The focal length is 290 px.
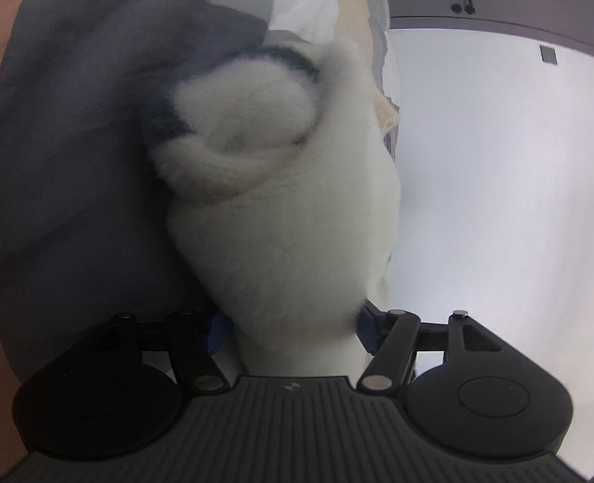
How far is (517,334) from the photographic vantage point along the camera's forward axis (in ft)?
3.783

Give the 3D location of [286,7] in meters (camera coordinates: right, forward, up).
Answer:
(-0.008, 0.166, 0.177)

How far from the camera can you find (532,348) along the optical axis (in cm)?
112.1

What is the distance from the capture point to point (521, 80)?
0.852m

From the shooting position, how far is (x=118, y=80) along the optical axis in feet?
0.254

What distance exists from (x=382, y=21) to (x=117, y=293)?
29.08 inches

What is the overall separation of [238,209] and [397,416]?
0.248 feet

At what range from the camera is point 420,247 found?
1.294 m

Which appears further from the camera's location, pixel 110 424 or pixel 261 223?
pixel 261 223

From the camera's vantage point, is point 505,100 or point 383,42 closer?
point 383,42

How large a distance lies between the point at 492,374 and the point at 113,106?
14.4 cm

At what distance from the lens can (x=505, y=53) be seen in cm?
84.2

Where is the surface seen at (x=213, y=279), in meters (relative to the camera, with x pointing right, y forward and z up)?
(-0.032, 0.107, -0.015)

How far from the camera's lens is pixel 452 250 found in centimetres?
122.9

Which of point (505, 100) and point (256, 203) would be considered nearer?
point (256, 203)

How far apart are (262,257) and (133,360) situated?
2.19 inches

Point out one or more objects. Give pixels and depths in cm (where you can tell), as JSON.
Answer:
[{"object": "thick cream fleece garment", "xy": [290, 229]}, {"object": "white wall", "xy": [485, 183], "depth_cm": 108.2}]

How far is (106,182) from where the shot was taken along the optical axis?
0.086 metres
